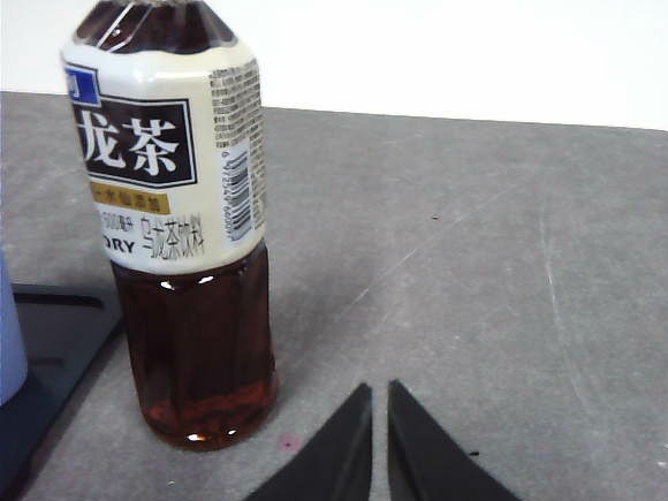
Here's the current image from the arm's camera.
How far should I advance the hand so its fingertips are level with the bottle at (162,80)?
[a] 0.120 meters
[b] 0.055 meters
b
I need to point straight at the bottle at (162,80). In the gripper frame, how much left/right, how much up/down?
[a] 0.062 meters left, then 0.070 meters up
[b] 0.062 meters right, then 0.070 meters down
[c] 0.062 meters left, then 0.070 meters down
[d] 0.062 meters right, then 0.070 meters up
a
